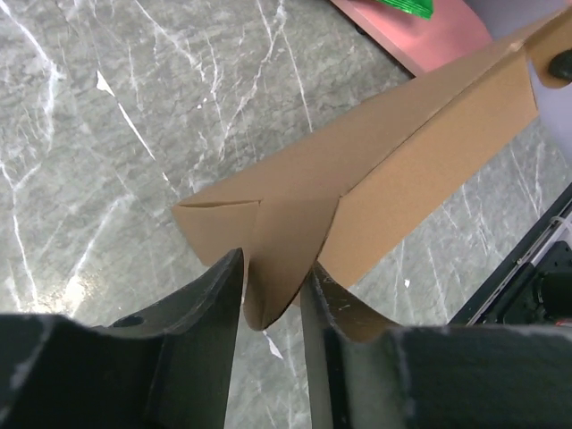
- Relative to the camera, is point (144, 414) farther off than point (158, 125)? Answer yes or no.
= no
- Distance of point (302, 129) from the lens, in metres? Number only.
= 0.404
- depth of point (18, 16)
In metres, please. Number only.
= 0.314
